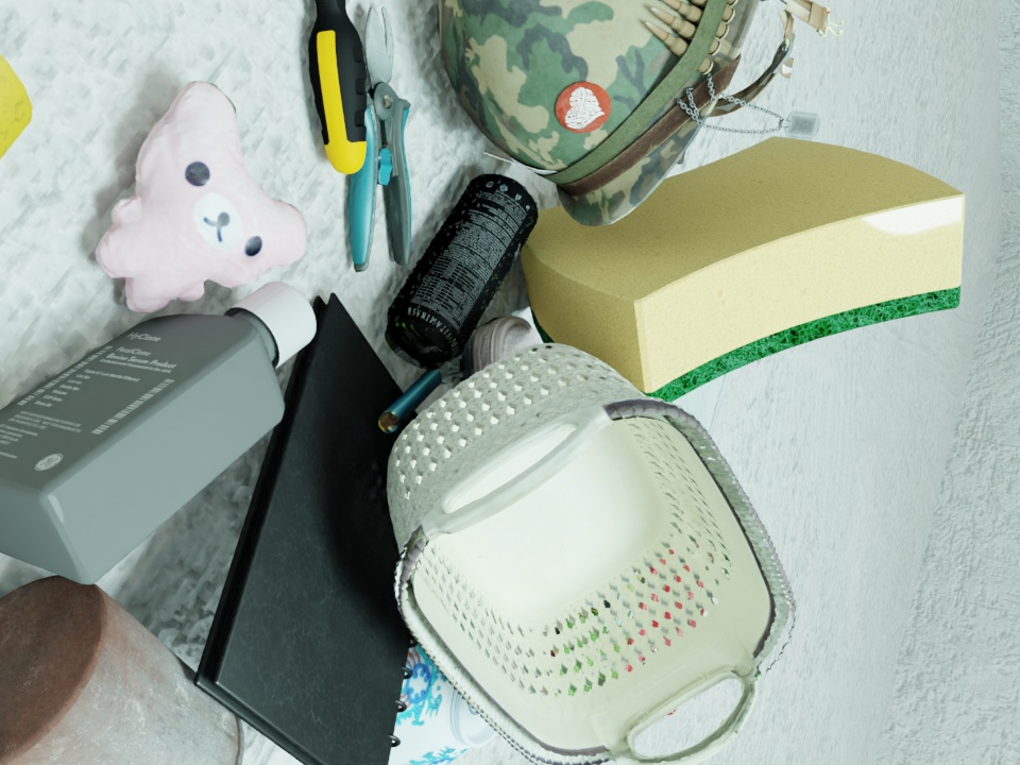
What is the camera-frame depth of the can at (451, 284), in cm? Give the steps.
Edge pixels: (513, 179), (406, 362)
Actual size parallel to the image plane ≈ 13.5 cm
Size in pixels = √((513 − 406)² + (362 − 179)²) = 212 px
Focal length ≈ 970 px
Depth = focal length × actual size / size in pixels = 970 × 13.5 / 212 = 61.8 cm
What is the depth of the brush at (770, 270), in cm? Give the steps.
Edge pixels: (538, 329), (964, 194)
Actual size parallel to the image plane ≈ 30.3 cm
Size in pixels = √((964 − 538)² + (329 − 194)²) = 447 px
Depth = focal length × actual size / size in pixels = 970 × 30.3 / 447 = 65.8 cm
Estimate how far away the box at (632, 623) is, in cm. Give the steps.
Edge pixels: (537, 692), (728, 552)
Actual size parallel to the image plane ≈ 19.5 cm
Size in pixels = √((728 − 537)² + (692 − 552)²) = 237 px
Depth = focal length × actual size / size in pixels = 970 × 19.5 / 237 = 79.8 cm
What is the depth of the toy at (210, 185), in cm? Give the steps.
Edge pixels: (182, 89), (292, 264)
Actual size parallel to the image plane ≈ 9.5 cm
Size in pixels = √((292 − 182)² + (264 − 89)²) = 207 px
Depth = focal length × actual size / size in pixels = 970 × 9.5 / 207 = 44.5 cm
